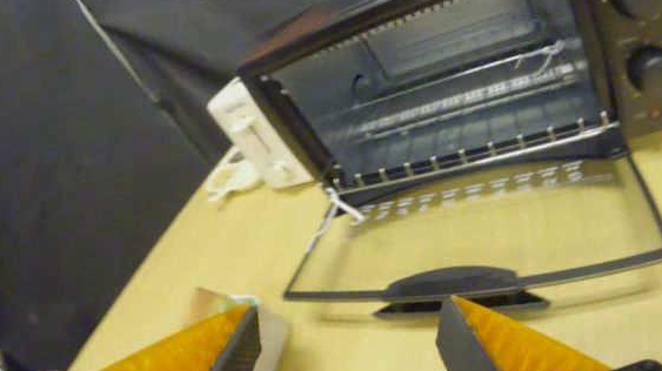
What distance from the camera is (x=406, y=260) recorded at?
31.1 centimetres

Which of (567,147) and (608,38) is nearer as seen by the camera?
(608,38)

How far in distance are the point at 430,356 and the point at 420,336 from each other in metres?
0.021

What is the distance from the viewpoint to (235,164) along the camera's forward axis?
2.157ft

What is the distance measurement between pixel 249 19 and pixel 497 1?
1.846 ft

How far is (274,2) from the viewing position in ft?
2.388

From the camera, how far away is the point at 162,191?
100.0cm

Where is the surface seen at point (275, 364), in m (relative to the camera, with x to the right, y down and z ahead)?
(-0.046, 0.167, 0.281)

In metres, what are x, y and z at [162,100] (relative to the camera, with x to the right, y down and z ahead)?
(-0.476, -0.269, 0.991)

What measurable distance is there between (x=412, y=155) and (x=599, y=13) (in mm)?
218

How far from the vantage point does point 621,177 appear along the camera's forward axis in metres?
0.244

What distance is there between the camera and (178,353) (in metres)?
0.103

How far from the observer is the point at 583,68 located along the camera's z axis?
0.768ft

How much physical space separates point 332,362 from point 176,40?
905mm

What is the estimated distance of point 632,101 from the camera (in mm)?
215

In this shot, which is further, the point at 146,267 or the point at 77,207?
the point at 77,207

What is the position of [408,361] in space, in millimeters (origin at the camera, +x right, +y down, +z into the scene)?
(50, 137, 232)

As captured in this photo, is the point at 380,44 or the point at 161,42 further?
the point at 161,42

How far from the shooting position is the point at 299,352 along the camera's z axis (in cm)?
28.5

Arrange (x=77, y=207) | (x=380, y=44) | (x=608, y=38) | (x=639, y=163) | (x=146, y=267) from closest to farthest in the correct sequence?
1. (x=608, y=38)
2. (x=639, y=163)
3. (x=380, y=44)
4. (x=146, y=267)
5. (x=77, y=207)

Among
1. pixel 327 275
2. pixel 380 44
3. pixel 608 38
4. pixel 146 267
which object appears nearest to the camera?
pixel 608 38

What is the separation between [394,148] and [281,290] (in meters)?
0.195

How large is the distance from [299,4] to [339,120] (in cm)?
48.9
